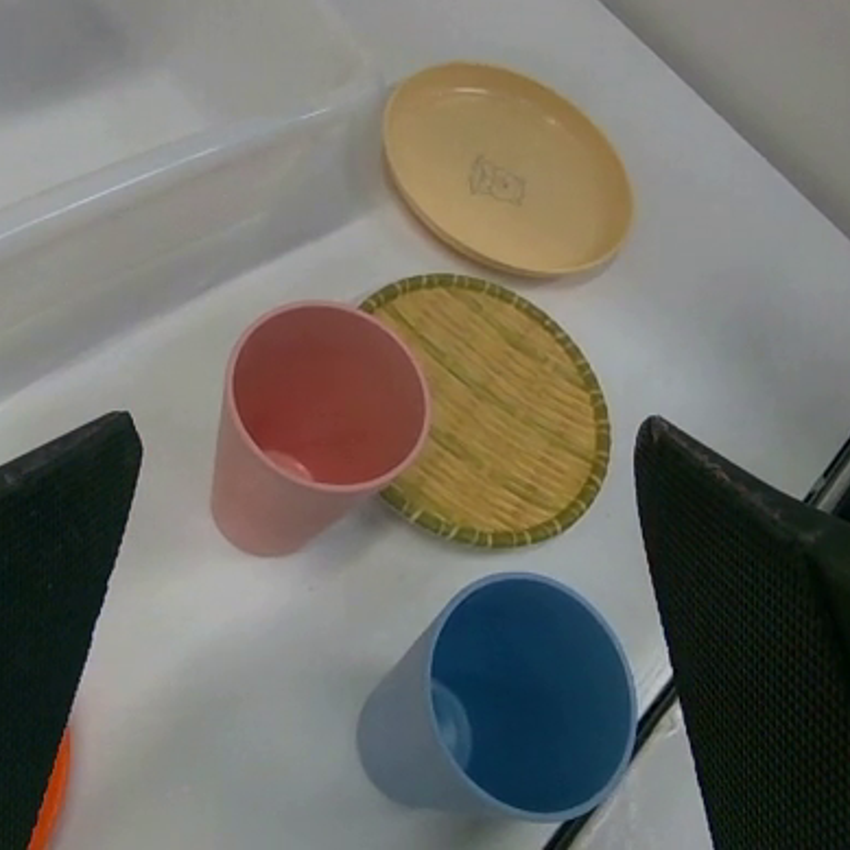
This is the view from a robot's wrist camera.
Suppose the blue cup located at (x=505, y=717) is to be moved into the pink cup located at (x=324, y=407)'s column of the photo. Is the needed shift toward the right?
(1) no
(2) yes
(1) no
If the blue cup located at (x=505, y=717) were in the middle of the frame, which direction, right or left, would the camera turn to put the pink cup located at (x=324, y=407) there instead?
(1) right
(2) left
(2) left
